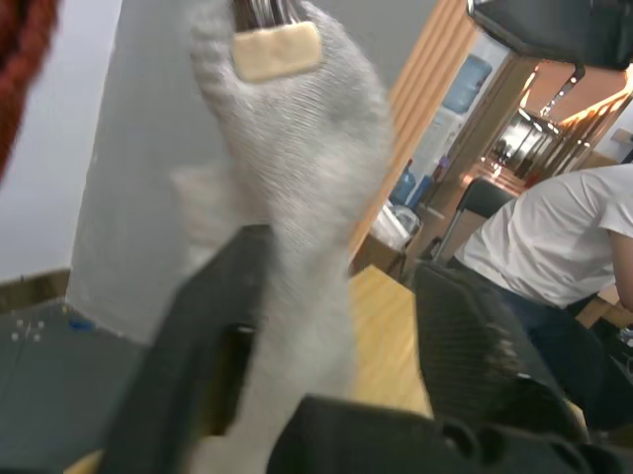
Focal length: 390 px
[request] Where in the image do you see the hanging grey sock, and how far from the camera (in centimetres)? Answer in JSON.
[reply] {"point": [297, 197], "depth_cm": 10.6}
